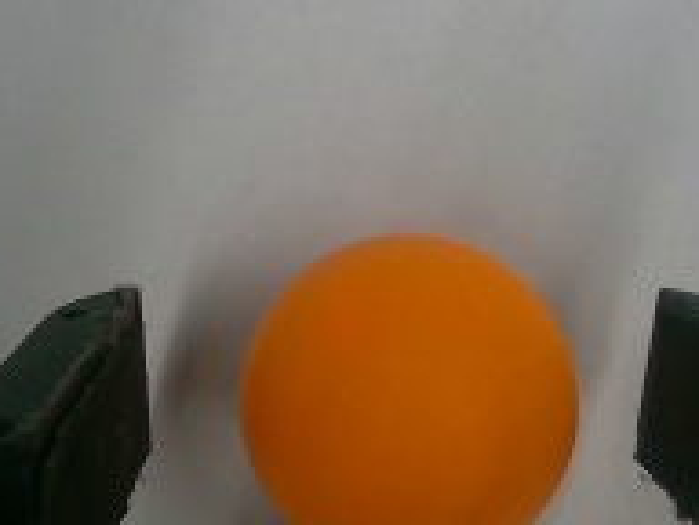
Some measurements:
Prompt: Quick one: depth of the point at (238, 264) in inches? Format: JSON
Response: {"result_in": 4.8}

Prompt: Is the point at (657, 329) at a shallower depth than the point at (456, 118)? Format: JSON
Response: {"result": true}

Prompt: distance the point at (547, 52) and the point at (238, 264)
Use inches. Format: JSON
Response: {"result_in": 2.2}

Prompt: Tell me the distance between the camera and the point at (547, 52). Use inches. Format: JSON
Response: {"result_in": 4.8}

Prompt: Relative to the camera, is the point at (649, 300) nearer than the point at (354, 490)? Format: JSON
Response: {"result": false}

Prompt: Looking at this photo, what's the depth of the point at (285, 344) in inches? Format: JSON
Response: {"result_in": 3.5}

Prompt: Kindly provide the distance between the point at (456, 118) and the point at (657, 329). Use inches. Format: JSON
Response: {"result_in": 1.8}

